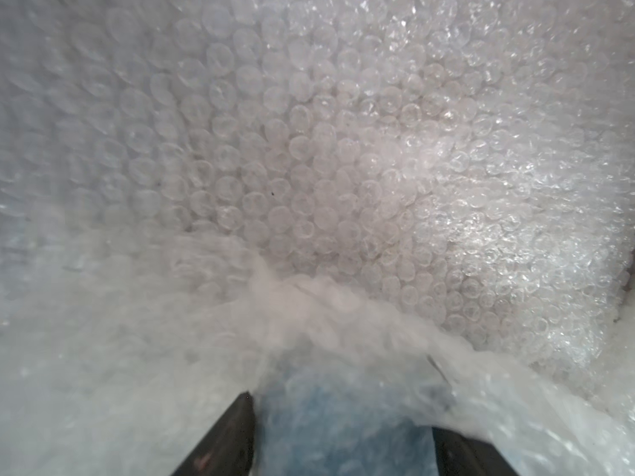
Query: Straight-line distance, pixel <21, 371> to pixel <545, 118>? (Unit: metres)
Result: 0.238 m
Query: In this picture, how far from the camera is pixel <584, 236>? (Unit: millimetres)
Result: 144 mm
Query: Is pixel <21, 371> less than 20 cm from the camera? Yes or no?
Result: yes
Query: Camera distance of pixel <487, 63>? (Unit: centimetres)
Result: 12.0 cm
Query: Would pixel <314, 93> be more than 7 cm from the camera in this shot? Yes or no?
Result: yes
